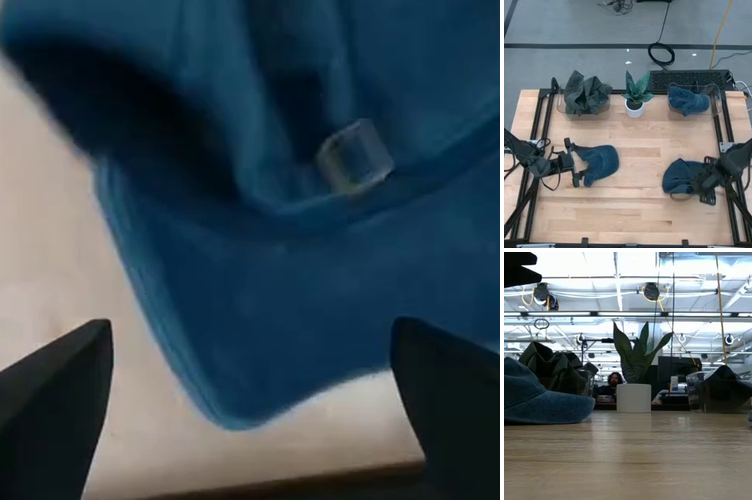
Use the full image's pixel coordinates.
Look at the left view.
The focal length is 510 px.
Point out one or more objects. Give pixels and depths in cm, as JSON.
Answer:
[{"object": "hat", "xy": [354, 173], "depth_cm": 18.6}]

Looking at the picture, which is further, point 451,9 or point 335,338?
point 335,338

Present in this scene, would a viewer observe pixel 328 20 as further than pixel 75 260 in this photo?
No

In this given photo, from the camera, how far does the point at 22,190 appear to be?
8.02 inches

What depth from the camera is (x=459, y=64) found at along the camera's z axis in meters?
0.175

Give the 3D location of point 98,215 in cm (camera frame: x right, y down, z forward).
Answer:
(-6.3, -1.4, 20.5)

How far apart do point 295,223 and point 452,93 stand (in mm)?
69

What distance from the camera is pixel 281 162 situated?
185 mm

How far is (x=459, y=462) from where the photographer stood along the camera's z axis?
85mm

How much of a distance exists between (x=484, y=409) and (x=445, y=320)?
13.5 cm

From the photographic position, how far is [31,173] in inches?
7.91

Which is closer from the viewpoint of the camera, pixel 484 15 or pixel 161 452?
pixel 484 15

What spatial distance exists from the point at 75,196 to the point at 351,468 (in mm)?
175

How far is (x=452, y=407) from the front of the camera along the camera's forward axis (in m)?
0.086

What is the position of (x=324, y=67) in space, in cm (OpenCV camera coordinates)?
(2.5, -6.1, 17.3)

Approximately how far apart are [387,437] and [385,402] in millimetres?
18

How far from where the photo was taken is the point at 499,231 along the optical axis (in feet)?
0.644

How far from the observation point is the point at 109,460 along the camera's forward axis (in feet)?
0.811
